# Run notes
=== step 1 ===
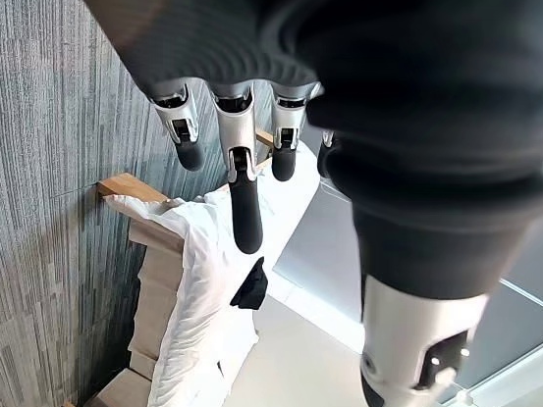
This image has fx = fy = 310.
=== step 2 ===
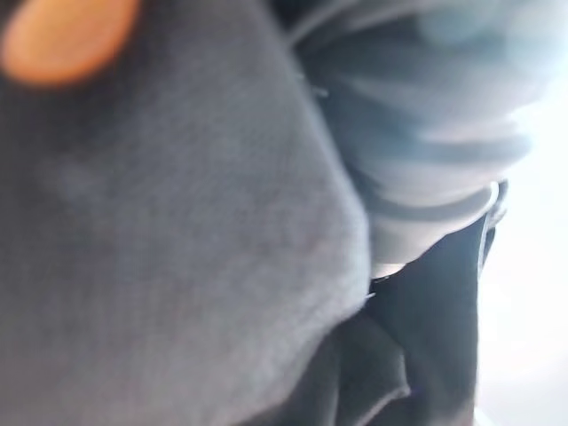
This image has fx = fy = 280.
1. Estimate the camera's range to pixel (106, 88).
0.041 m.
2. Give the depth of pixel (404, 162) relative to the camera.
0.074 m.
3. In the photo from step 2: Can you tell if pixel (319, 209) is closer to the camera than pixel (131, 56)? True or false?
False.
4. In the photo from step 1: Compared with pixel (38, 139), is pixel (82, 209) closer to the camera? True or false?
False.
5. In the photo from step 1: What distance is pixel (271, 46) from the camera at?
0.079 m.
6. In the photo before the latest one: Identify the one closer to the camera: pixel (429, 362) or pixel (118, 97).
Pixel (429, 362).
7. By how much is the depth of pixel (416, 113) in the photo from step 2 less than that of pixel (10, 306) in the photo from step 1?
0.853 m.
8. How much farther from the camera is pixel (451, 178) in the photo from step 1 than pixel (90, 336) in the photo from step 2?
0.022 m.
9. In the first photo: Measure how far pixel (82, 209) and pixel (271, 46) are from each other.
1.079 m.
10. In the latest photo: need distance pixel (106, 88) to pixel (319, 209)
0.047 m.
